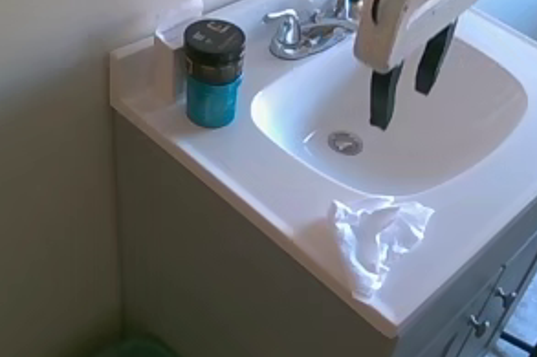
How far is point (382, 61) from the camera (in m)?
0.632
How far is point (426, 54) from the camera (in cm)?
77.1
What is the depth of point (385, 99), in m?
0.710
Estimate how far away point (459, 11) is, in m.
0.722
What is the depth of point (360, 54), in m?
0.642
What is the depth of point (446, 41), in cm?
75.5
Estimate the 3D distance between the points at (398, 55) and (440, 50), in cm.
12.3
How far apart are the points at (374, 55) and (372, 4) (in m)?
0.048
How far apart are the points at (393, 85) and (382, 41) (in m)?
0.080
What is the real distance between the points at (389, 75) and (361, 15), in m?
0.081
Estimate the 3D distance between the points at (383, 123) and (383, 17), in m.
0.149
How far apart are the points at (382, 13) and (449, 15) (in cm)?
12.3
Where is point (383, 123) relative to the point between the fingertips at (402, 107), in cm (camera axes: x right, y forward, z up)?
-2.4, -3.9, -1.9
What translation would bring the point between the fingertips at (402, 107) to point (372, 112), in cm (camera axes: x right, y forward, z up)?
-3.6, -3.9, -0.8
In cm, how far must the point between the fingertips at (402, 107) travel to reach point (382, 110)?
5.8
